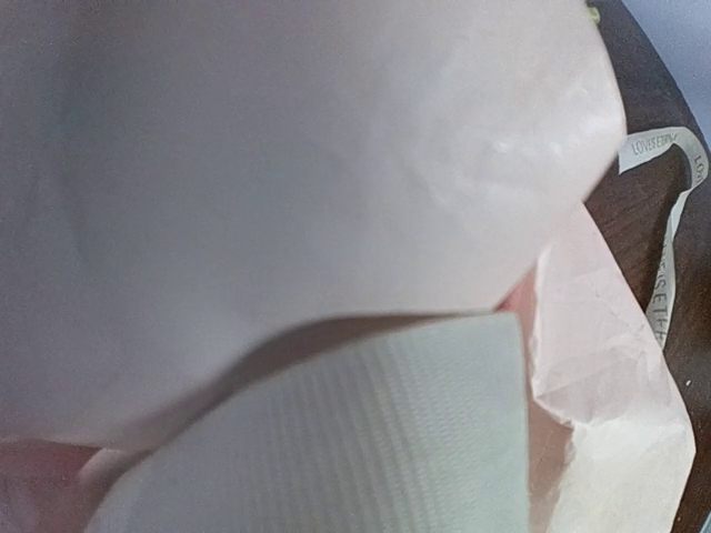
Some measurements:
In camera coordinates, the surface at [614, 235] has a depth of 19.9 cm.
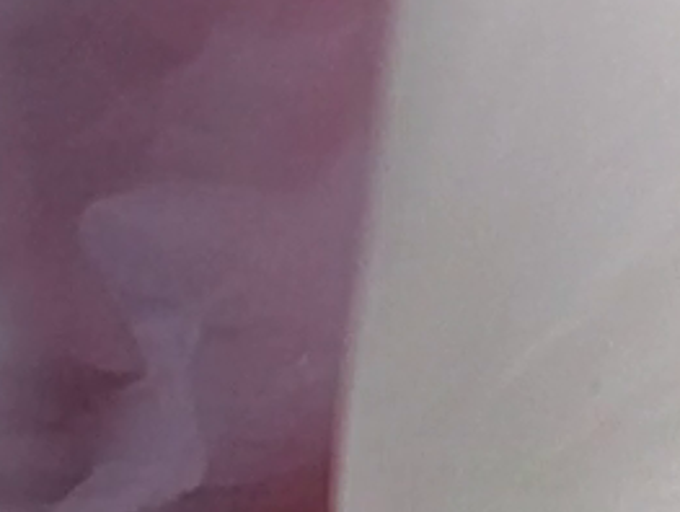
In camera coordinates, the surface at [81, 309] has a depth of 9.0 cm.
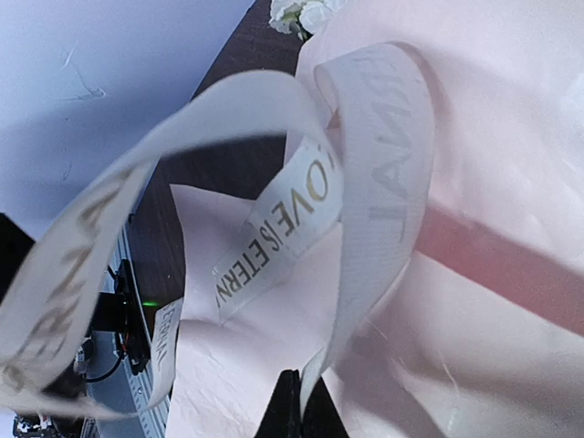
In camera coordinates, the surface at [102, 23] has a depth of 33.5 cm.
